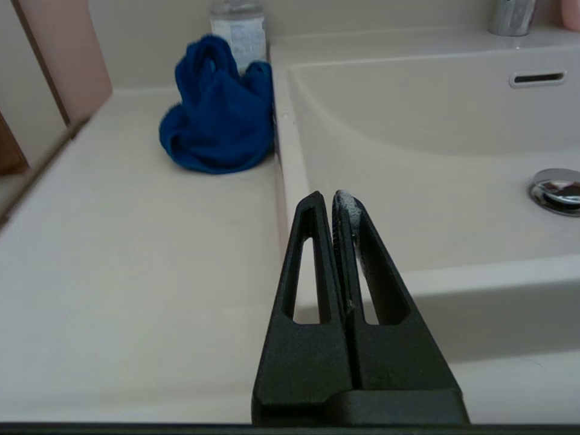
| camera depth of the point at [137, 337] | 22.7 cm |
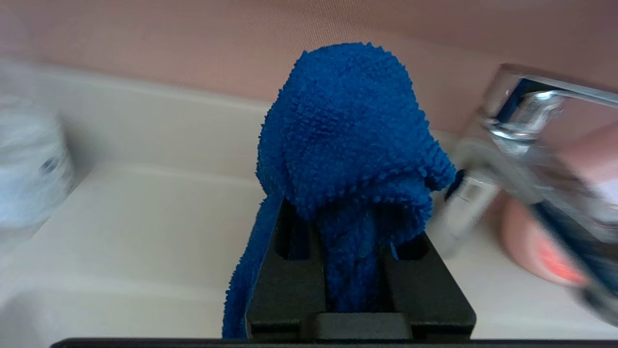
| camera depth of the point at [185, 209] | 28.5 cm |
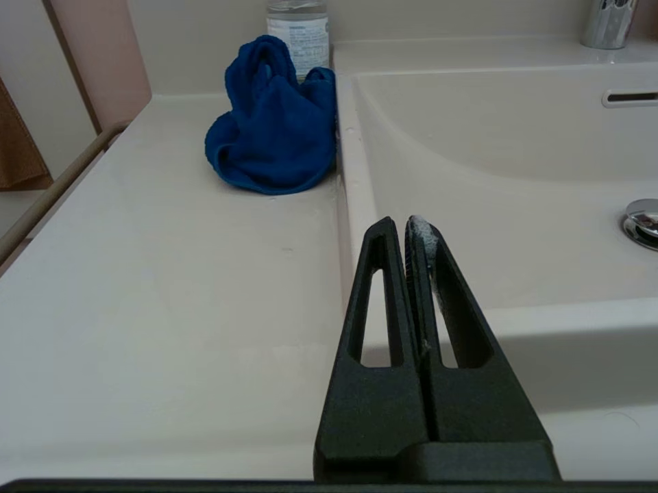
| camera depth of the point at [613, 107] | 43.6 cm |
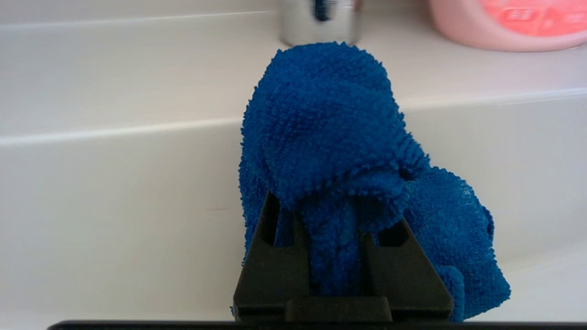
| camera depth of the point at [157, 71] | 16.6 cm |
